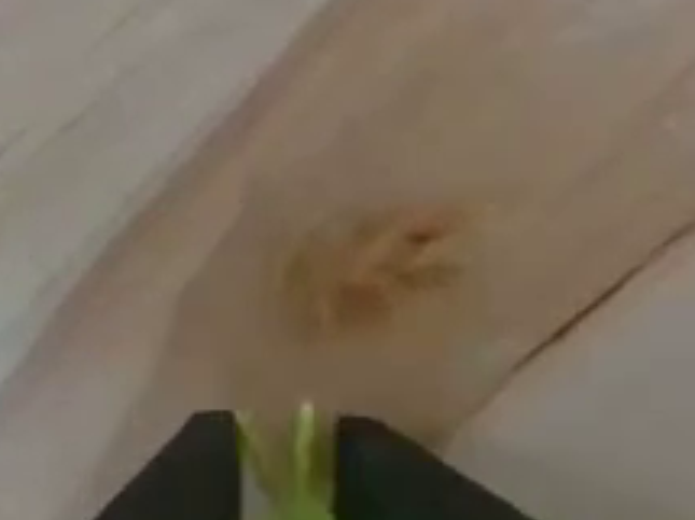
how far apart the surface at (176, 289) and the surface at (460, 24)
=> 3.8 cm
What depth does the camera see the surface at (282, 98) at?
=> 10.1 cm
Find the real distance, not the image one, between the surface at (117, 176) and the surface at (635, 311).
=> 5.3 cm
